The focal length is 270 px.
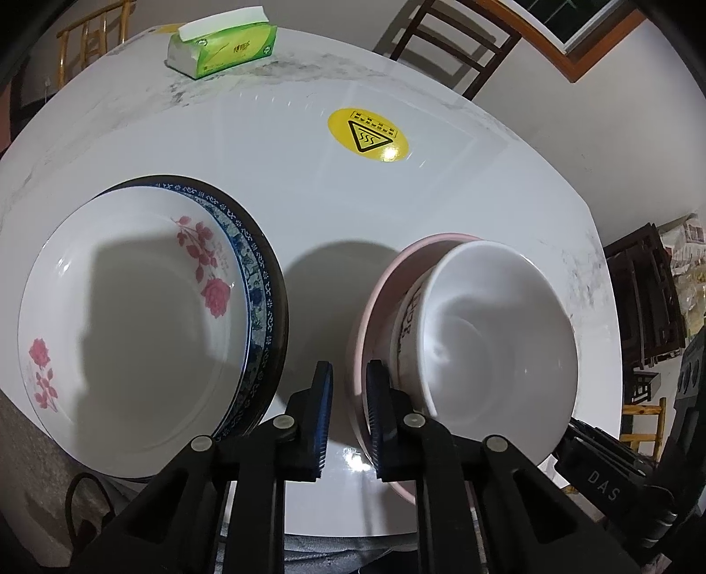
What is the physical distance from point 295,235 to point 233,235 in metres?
0.053

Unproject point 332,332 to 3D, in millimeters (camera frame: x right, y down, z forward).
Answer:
(-14, 22, 186)

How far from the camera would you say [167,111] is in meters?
0.191

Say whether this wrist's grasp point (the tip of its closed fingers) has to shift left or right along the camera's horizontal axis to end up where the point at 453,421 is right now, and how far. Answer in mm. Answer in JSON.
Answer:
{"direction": "right", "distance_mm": 61}

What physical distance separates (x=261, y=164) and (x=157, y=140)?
119mm

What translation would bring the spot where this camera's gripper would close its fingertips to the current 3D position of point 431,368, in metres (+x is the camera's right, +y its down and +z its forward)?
(0.047, 0.006, 0.022)

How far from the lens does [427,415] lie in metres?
0.087

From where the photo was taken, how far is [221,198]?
0.516 ft

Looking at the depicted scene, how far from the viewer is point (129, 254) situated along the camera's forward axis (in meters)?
0.138

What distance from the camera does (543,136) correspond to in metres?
0.888

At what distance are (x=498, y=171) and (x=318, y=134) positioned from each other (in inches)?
11.47

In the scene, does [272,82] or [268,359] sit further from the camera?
[272,82]

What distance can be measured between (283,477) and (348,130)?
12.08 inches

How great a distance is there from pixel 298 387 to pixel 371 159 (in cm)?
22.5

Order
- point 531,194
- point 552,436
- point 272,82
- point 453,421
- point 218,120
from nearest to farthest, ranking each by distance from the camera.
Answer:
1. point 552,436
2. point 453,421
3. point 218,120
4. point 272,82
5. point 531,194

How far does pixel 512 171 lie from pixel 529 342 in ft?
1.250

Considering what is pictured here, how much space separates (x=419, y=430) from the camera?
72 mm

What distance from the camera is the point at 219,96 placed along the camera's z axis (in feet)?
0.716

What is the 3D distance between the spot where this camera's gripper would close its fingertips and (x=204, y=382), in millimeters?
86

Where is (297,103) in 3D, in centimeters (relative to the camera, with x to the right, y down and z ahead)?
(-6.3, -22.5, 24.8)

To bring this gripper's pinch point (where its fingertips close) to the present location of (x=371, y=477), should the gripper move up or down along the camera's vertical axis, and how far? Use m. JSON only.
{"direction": "down", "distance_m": 0.091}

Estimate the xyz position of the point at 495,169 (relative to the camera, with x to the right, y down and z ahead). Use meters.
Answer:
(0.226, -0.206, 0.349)

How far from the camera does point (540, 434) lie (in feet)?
0.353

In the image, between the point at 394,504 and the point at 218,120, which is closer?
the point at 394,504

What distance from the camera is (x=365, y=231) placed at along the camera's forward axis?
221 mm

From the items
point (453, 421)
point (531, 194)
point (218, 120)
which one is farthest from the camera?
point (531, 194)
